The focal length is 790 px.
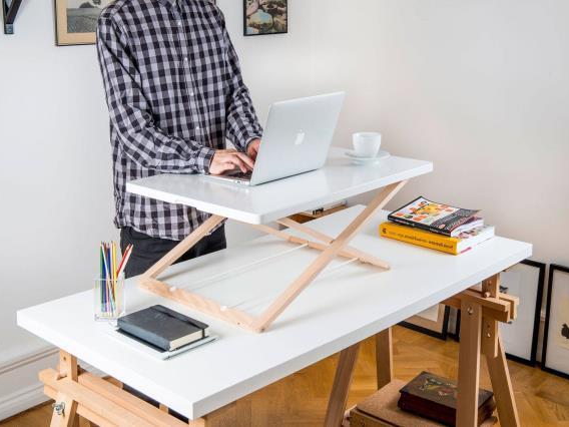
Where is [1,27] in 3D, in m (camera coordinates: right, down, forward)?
(-1.02, -0.67, 2.86)

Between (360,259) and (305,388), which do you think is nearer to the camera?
(360,259)

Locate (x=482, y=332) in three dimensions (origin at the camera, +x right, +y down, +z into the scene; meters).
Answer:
(0.63, 0.38, 2.51)

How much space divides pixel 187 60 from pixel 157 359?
1.14m

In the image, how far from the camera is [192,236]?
84.2 inches

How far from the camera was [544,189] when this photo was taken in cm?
355

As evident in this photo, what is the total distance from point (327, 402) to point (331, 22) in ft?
6.54

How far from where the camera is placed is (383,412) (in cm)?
278

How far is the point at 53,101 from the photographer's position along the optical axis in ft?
10.1

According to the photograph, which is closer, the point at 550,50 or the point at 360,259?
the point at 360,259

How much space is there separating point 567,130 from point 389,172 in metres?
1.58

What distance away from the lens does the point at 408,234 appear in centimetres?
256

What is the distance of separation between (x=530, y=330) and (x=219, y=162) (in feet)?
7.00

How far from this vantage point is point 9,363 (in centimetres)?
314

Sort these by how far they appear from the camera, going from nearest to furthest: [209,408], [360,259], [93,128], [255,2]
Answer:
[209,408], [360,259], [93,128], [255,2]

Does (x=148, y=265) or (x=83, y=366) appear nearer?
(x=148, y=265)

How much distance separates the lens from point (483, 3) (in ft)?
11.8

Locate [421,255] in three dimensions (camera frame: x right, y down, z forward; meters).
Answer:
(0.42, 0.13, 2.47)

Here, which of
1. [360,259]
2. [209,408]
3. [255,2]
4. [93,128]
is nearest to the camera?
[209,408]

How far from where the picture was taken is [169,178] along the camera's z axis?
82.6 inches

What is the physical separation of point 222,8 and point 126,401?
237 centimetres

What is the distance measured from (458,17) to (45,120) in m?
1.92

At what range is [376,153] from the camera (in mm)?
2296
